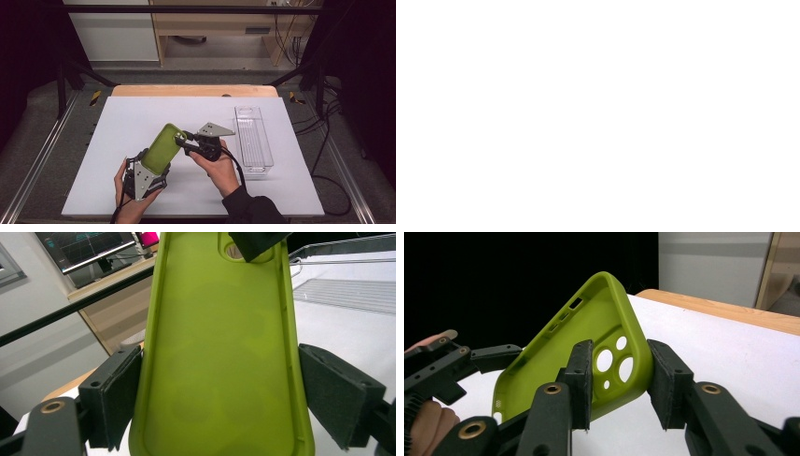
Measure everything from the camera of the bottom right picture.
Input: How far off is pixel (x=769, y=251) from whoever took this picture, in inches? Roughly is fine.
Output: 43 in, roughly.
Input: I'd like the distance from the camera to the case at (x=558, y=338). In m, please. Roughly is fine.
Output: Looks like 0.15 m.
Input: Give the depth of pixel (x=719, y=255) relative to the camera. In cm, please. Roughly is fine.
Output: About 128 cm from the camera.
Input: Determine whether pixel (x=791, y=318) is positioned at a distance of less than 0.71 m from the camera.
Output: Yep.
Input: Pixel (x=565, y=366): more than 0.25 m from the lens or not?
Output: Nope.
